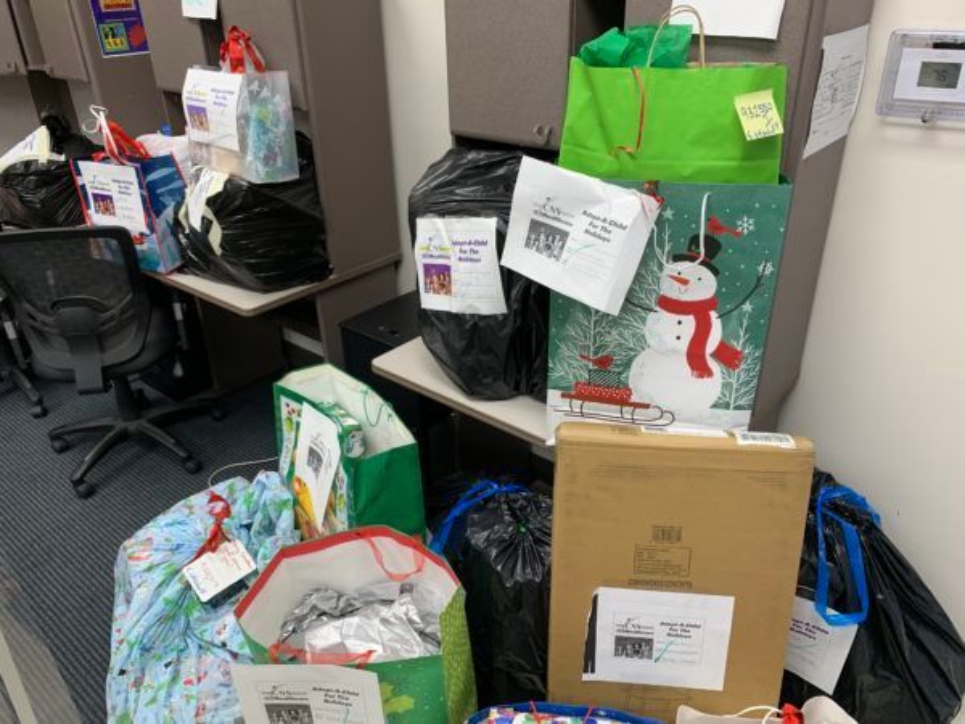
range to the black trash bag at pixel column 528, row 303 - 1.82 metres
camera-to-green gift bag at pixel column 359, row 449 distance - 2.00 metres
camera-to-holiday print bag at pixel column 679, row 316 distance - 1.61 metres
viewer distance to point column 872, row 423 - 1.95 metres
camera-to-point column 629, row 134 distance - 1.56 metres
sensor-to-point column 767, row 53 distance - 1.53 metres
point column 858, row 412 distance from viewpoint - 1.96 metres
